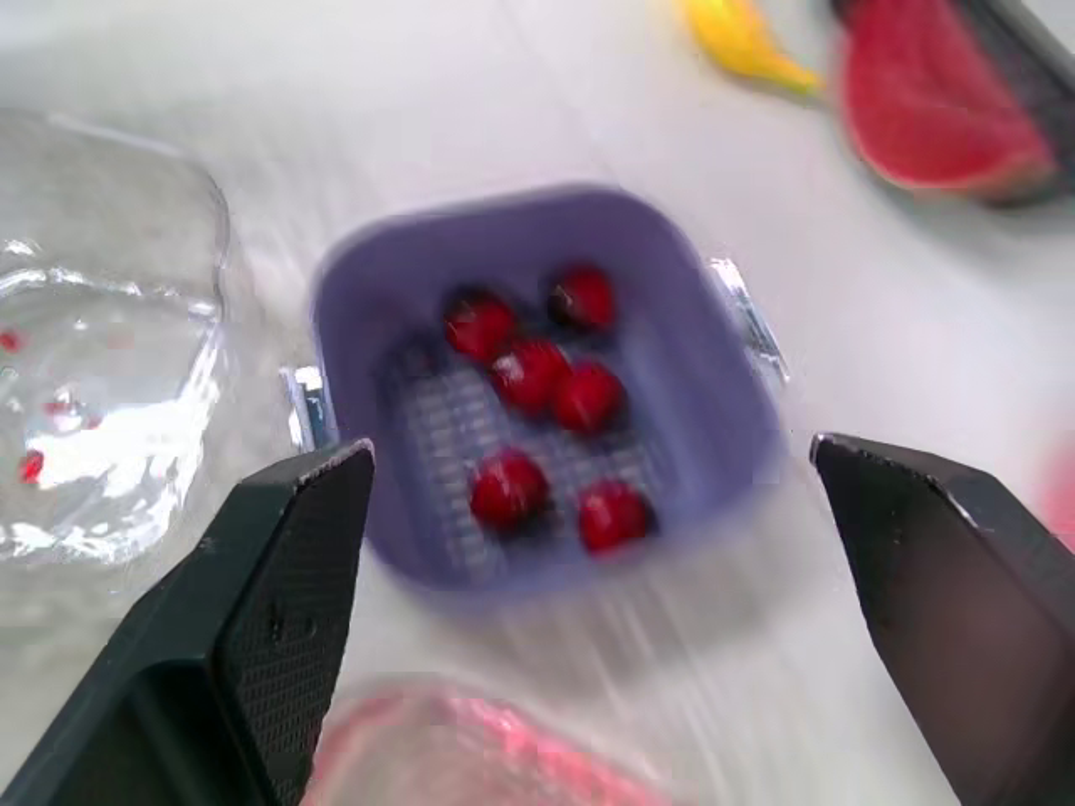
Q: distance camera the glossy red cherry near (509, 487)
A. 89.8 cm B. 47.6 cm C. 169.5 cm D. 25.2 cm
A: D. 25.2 cm
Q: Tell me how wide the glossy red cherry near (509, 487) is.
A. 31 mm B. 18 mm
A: A. 31 mm
